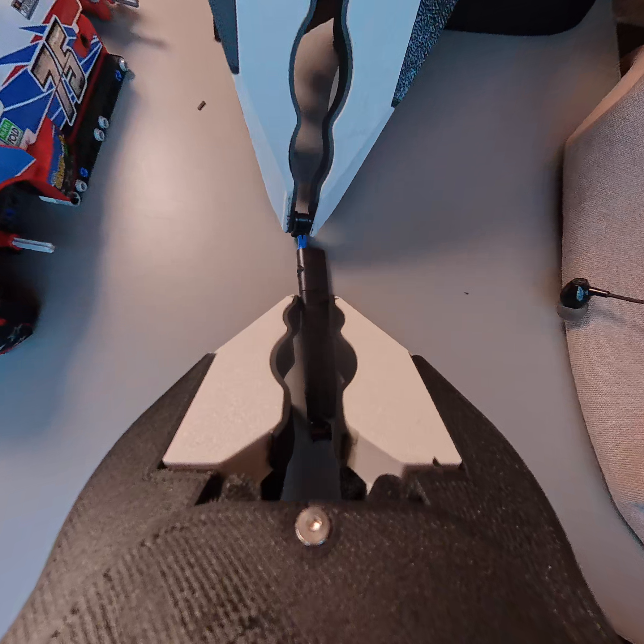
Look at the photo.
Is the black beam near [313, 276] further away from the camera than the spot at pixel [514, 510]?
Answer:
yes
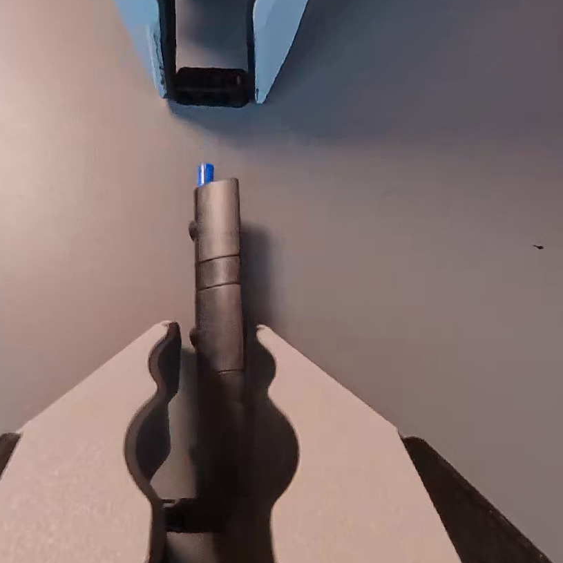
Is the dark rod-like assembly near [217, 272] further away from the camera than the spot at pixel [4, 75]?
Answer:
no
